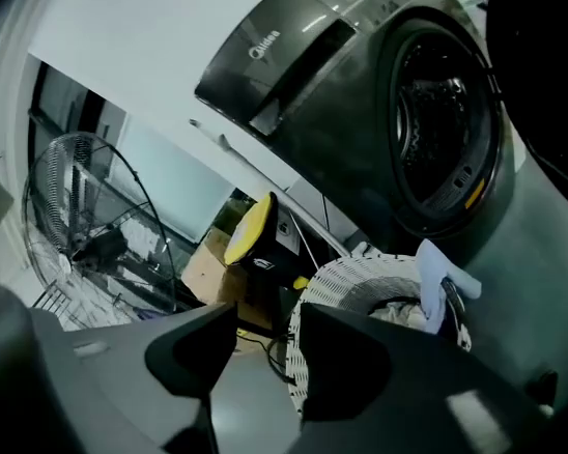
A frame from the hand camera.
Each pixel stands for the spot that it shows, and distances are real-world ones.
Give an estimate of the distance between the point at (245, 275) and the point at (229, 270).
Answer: 124 millimetres
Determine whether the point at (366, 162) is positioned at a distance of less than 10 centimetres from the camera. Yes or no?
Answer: no
